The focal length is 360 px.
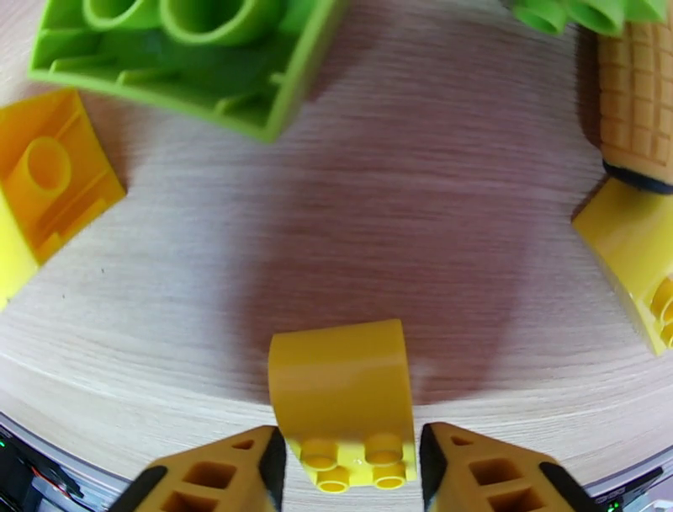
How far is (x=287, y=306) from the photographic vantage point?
8.1 centimetres

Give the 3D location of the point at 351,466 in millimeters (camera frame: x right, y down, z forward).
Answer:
(1, 53, 82)

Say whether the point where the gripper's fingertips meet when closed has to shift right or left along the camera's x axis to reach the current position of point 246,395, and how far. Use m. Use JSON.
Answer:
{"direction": "left", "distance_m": 0.033}

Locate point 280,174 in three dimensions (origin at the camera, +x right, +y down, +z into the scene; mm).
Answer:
(-13, -17, 66)

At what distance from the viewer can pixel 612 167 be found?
5.0 cm

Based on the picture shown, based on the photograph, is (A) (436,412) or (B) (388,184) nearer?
(B) (388,184)

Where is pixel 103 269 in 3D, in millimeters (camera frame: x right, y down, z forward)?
(-65, 1, 77)

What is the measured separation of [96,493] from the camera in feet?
0.673

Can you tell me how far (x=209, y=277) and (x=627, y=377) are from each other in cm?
15.1

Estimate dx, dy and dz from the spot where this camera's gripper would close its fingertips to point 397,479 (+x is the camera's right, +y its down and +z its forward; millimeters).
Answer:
(11, 10, -6)

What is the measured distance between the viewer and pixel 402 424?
2.90 inches

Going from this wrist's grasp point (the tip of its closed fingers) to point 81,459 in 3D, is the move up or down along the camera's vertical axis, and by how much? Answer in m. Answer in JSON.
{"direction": "down", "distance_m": 0.094}

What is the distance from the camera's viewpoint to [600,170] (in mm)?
62

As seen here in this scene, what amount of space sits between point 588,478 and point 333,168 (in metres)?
0.247

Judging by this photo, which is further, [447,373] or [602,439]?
[602,439]

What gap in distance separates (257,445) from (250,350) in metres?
0.025

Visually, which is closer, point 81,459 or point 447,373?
point 447,373

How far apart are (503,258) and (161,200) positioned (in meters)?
0.076

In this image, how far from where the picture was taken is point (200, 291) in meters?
0.080

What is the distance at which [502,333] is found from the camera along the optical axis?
0.085 meters

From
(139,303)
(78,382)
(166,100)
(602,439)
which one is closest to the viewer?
(166,100)

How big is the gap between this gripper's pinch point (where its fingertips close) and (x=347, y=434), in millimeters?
19

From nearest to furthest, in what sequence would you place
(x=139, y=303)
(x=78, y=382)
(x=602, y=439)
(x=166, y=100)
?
(x=166, y=100)
(x=139, y=303)
(x=78, y=382)
(x=602, y=439)

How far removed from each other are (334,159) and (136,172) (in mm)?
43

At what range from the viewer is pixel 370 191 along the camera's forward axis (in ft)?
0.220

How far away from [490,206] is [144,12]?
0.239 ft

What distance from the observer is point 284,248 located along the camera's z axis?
0.074 meters
